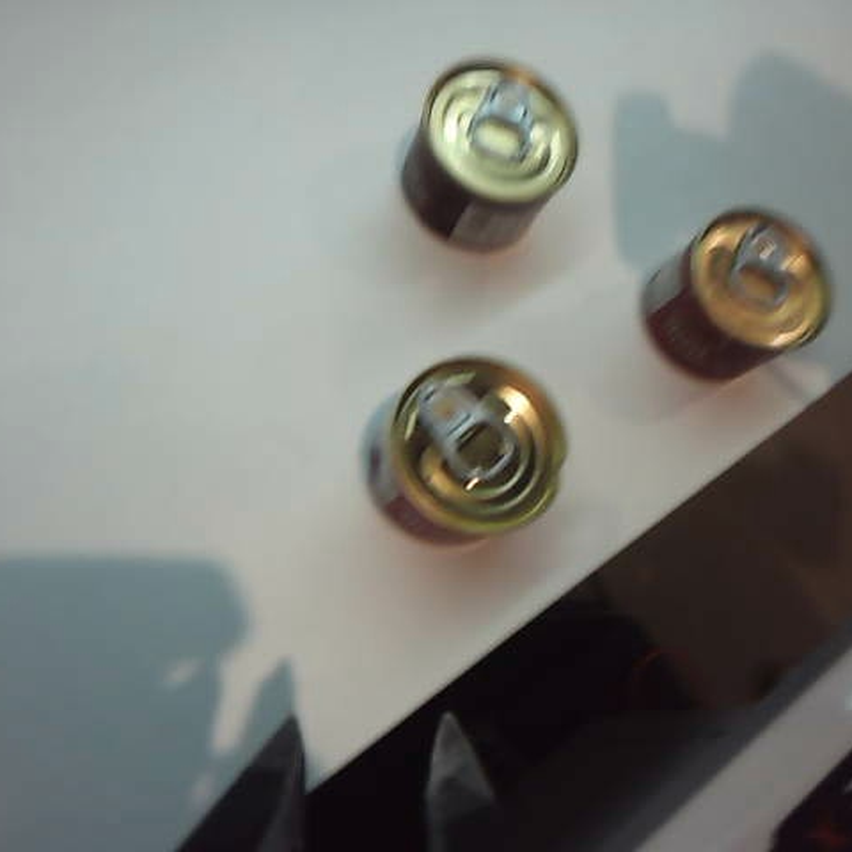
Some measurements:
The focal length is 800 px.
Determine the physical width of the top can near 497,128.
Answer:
5.2 cm
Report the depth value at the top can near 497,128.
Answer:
26.6 cm
